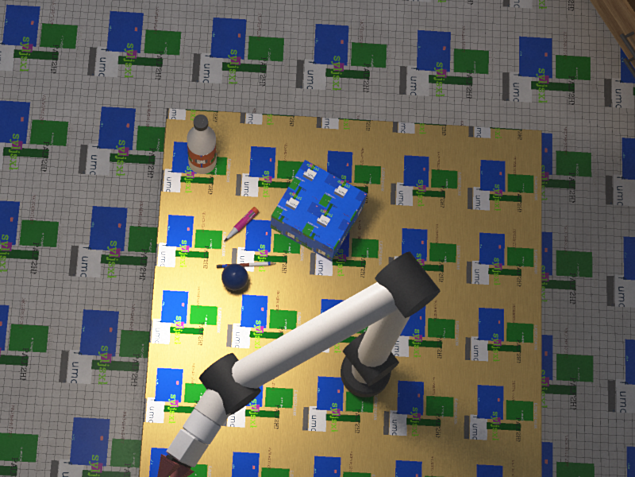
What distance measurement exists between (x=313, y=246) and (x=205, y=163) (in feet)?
0.945

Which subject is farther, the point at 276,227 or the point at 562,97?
the point at 562,97

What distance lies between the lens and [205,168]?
3.486 metres

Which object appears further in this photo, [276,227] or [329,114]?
[329,114]

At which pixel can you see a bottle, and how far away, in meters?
(202, 146), 3.370 meters

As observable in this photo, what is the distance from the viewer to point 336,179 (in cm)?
343.6

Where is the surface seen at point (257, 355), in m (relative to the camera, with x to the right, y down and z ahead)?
(-0.107, 0.209, 2.916)

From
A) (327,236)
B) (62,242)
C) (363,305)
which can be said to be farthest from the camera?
(62,242)

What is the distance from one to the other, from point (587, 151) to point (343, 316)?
1.647 meters

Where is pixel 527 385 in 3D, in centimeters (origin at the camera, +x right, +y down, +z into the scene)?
(43.9, 30.8, 341.0)

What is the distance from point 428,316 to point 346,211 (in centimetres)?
28.2

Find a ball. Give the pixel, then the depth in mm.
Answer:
[234, 277], 3390 mm

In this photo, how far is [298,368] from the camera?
11.138ft

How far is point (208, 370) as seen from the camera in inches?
115.57

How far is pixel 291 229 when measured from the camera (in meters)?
3.416

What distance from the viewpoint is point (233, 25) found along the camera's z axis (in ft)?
14.317

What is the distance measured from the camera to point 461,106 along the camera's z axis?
4.328 m

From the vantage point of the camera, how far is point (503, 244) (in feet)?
11.489

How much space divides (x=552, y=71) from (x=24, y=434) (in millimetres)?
1679
